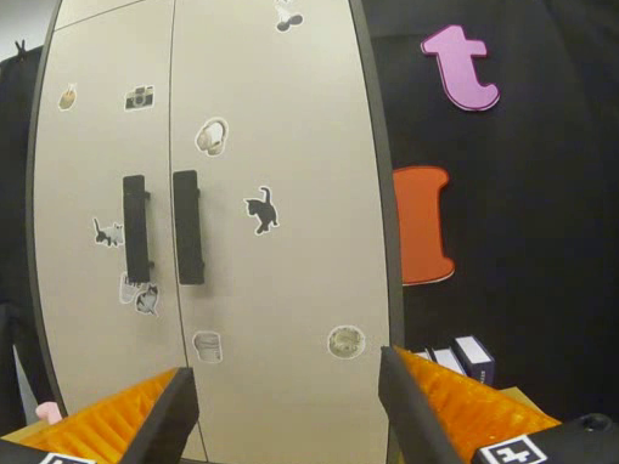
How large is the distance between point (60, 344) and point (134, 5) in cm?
62.8

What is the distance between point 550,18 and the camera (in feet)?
2.536

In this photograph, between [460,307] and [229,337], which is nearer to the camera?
[229,337]

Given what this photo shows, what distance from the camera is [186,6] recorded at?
461 mm

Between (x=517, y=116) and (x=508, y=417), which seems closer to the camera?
(x=508, y=417)

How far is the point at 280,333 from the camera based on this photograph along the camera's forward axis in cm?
44.5

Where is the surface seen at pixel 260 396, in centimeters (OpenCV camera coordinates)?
(-5.7, 24.0, 45.1)

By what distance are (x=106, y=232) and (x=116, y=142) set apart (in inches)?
5.58

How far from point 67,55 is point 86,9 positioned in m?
0.111

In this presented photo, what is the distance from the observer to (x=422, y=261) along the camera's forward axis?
86.4 cm

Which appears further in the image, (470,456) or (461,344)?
(461,344)

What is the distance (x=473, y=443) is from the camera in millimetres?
83

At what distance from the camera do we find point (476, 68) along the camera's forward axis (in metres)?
0.829

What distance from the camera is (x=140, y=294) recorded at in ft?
1.530

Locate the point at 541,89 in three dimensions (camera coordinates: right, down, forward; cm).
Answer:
(60.1, -38.8, 79.2)

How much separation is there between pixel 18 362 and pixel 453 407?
1015 mm

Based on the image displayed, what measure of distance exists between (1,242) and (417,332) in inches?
38.76

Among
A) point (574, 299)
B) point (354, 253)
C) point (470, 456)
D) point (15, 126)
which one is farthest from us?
point (574, 299)

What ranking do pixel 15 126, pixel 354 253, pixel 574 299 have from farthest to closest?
pixel 574 299
pixel 15 126
pixel 354 253

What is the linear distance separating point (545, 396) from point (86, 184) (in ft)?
3.822

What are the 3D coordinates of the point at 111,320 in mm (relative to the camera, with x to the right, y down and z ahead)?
(-269, 145, 473)

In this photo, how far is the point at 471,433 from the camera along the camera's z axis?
0.089 metres

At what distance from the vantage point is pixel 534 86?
79.7cm
